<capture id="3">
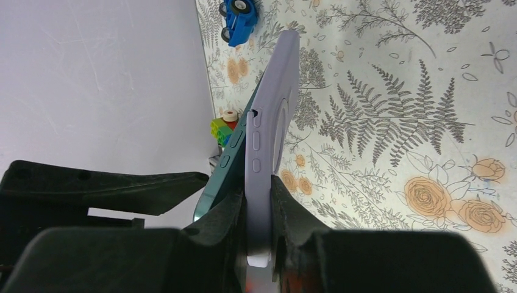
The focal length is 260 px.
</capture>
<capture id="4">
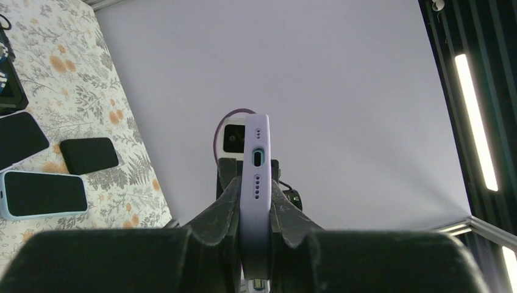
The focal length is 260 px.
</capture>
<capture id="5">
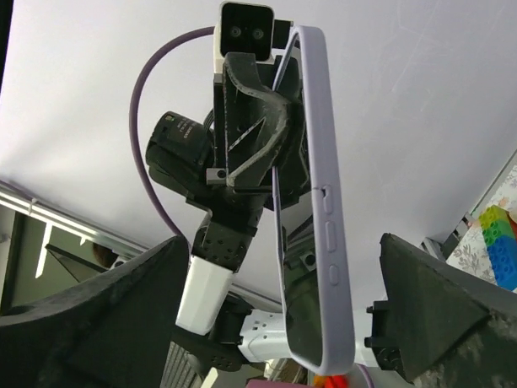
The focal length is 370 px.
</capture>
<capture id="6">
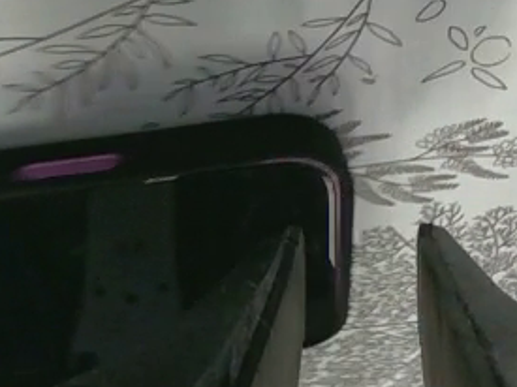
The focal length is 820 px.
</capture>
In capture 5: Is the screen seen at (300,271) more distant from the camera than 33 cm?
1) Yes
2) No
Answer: 2
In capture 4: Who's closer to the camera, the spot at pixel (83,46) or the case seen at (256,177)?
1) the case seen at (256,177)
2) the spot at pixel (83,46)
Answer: 1
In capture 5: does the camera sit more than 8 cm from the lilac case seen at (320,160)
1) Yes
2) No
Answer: 1
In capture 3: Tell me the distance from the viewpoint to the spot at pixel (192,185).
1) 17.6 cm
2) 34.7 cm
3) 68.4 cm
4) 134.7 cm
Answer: 1
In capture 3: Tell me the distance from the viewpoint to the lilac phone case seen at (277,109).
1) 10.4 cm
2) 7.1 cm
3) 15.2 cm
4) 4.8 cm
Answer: 3
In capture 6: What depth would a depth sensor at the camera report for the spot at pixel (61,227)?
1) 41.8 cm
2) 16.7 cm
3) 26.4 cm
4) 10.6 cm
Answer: 2
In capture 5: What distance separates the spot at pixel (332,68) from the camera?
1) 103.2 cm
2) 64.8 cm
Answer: 2
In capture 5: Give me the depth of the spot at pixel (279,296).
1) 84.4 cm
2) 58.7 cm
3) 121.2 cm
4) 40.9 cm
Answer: 1
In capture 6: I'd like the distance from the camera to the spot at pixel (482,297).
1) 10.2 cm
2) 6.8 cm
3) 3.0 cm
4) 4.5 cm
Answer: 1
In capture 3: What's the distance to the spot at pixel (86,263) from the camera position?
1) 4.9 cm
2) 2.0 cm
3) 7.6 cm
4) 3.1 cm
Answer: 4
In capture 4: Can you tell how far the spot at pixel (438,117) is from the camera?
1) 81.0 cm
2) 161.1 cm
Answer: 1
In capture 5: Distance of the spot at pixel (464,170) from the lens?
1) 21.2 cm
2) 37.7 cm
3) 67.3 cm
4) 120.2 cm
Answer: 3
